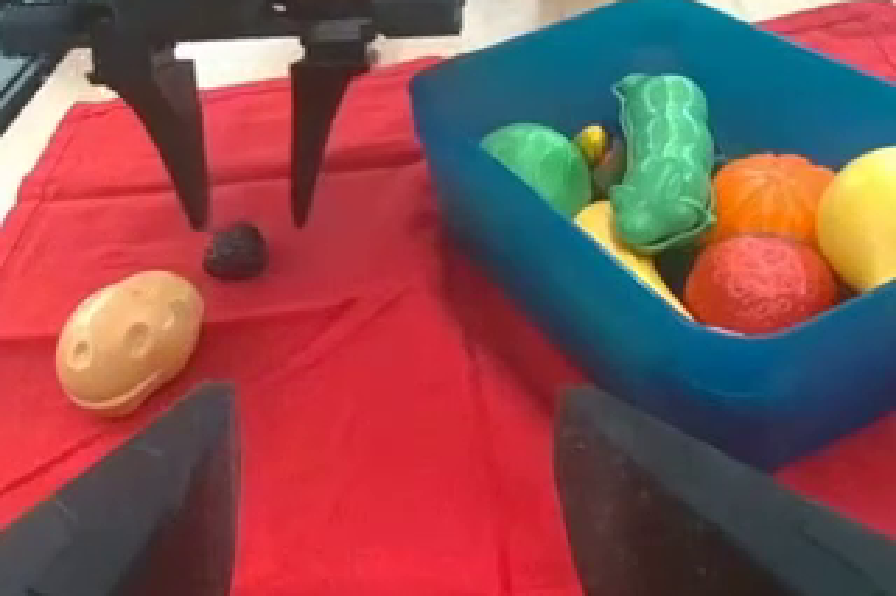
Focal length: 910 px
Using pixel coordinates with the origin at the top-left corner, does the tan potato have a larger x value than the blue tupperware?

no

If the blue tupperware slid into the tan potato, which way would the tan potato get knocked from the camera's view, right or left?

left

